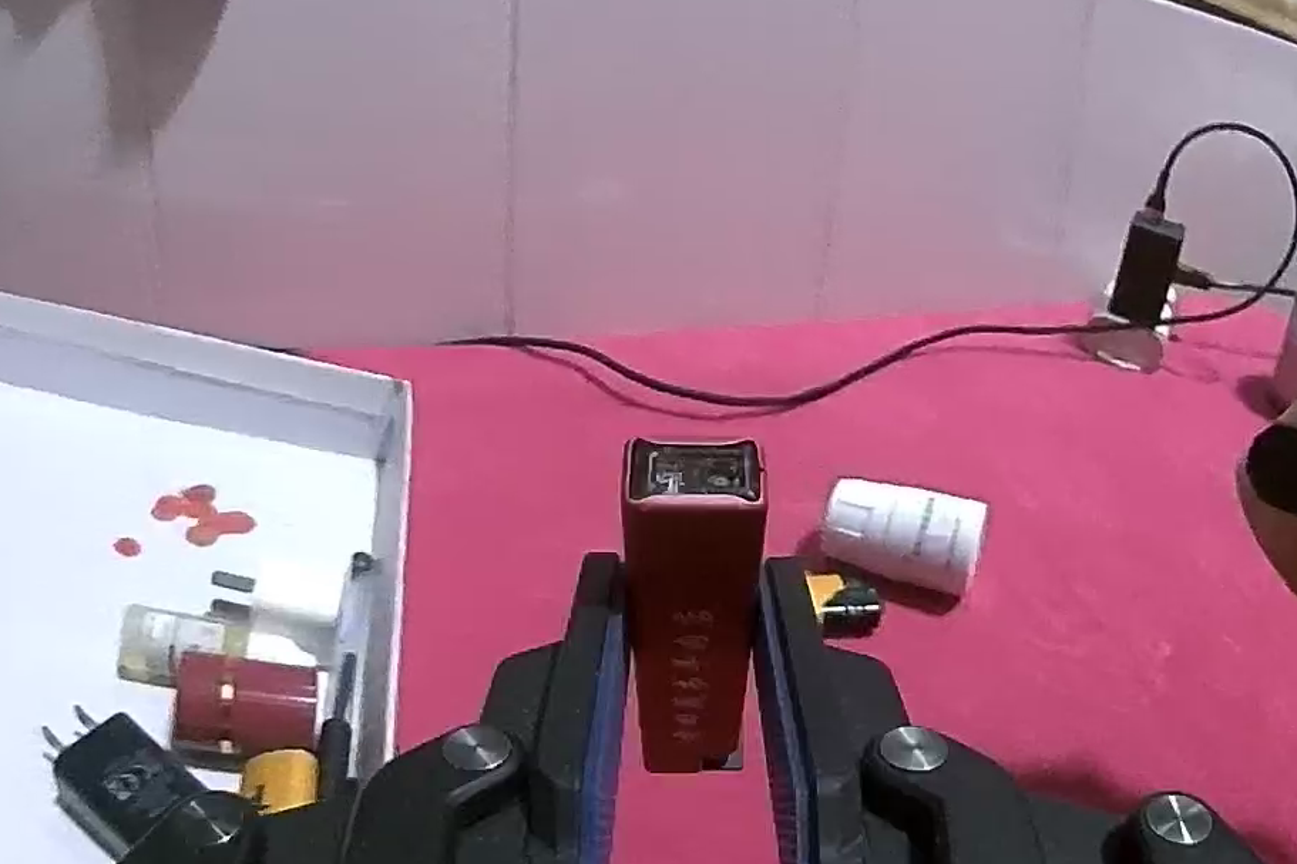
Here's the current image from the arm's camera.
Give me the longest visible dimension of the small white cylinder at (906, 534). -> 2.4 in end to end.
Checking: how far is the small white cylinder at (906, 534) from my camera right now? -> Close to 12.4 in.
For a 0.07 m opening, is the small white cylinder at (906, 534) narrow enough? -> yep
